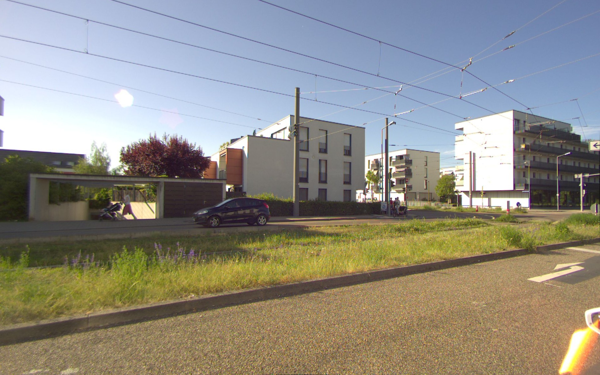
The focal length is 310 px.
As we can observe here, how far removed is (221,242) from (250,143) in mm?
18551

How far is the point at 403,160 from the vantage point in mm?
74303

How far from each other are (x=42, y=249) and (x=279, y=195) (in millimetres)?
20855

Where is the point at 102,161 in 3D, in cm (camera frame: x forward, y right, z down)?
(5018, -3261, -439)

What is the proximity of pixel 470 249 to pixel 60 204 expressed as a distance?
2724 cm

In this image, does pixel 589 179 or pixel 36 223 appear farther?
pixel 589 179

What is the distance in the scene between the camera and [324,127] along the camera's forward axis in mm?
31372

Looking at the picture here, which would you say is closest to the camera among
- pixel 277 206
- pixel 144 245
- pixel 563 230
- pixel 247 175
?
pixel 144 245

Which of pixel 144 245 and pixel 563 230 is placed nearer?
pixel 144 245

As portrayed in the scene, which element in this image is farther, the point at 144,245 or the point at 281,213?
the point at 281,213

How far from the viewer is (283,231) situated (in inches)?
491

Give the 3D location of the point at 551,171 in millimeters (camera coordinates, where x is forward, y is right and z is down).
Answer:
(59422, 48024, -3375)

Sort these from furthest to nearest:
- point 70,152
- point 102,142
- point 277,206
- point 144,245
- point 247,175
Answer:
point 70,152
point 102,142
point 247,175
point 277,206
point 144,245

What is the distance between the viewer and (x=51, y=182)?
22160 millimetres

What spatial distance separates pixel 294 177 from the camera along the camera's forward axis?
24.6 m

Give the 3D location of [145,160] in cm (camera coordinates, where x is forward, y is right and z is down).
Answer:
(2701, -1381, -245)

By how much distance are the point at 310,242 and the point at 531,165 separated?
58.6m

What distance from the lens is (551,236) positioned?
9.99 metres

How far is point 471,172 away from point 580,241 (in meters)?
54.6

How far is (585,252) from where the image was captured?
7992 mm

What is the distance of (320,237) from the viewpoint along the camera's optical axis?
10.6m

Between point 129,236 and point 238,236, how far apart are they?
378 cm

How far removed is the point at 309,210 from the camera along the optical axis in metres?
25.6
